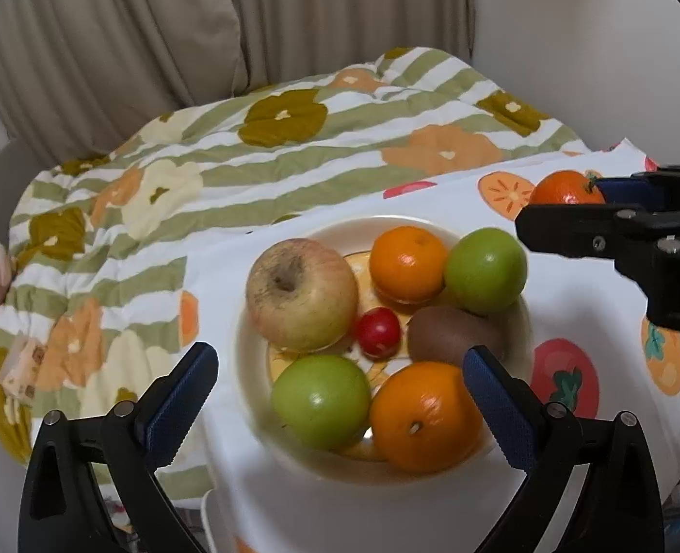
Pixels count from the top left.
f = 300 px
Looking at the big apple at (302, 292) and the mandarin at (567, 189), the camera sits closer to the mandarin.
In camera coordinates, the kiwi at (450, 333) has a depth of 16 centimetres.
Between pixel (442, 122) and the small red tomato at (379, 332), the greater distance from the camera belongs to pixel (442, 122).
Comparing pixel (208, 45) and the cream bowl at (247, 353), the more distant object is pixel (208, 45).
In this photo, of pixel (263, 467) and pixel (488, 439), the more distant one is pixel (263, 467).
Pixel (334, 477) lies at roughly 13 centimetres from the camera.
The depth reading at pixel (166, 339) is 45 centimetres.
